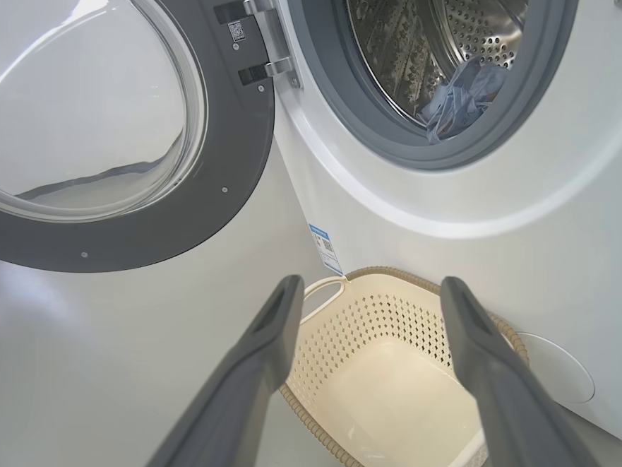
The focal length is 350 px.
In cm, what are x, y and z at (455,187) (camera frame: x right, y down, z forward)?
(16.3, -5.3, 38.0)

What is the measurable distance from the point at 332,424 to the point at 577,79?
0.498 m

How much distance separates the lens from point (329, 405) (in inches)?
20.53

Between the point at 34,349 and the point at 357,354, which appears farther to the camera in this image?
the point at 34,349

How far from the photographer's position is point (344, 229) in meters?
0.617

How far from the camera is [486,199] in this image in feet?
1.146

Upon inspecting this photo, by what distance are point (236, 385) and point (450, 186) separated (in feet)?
1.215

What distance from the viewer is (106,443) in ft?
1.920

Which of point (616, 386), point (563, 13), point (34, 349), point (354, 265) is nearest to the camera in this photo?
point (563, 13)

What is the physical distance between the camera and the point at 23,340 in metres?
0.943

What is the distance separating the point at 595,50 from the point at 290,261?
0.767 meters

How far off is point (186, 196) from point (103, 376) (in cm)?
46.6

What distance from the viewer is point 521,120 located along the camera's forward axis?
0.925 feet

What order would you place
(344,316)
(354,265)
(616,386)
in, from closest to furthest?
(616,386) → (344,316) → (354,265)

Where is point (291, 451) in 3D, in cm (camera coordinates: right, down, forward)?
(-3.0, 30.8, 47.8)

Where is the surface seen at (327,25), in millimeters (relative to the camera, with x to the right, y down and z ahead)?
(23, -270, 470)

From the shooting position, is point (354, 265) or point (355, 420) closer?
point (355, 420)

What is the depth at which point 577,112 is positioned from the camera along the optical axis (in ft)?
0.785

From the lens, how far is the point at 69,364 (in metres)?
0.806

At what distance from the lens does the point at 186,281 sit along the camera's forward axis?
97.6 centimetres

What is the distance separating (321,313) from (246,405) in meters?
0.468

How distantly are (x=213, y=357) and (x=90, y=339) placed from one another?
369 millimetres

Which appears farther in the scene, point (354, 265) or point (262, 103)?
point (354, 265)
